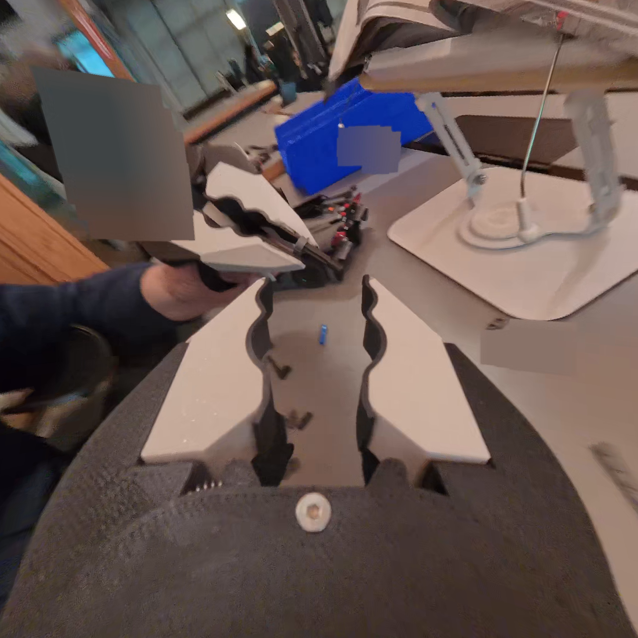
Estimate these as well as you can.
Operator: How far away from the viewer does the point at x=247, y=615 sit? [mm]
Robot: roughly 41 millimetres
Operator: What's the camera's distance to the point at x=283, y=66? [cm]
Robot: roughly 372.2 centimetres
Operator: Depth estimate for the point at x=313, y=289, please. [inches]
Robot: roughly 14.9 inches
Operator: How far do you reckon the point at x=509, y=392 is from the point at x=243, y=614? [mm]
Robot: roughly 219 millimetres
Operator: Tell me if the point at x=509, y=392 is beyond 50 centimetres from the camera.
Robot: no
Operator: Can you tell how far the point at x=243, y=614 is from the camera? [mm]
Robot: roughly 41 millimetres
